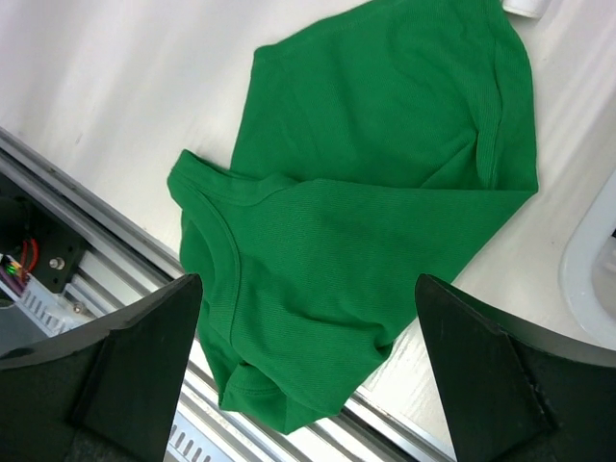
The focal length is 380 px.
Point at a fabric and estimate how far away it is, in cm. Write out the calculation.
Location: (383, 154)
Edge pixels: (246, 103), (445, 280)
Apparent size = √((445 − 246)² + (280 − 103)²) = 266 px
Real size ≈ 23.1 cm
Distance = focal length × real size / apparent size = 380 × 23.1 / 266 = 33.0 cm
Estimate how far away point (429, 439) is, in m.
0.288
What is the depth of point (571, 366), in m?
0.062
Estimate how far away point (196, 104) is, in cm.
37.1
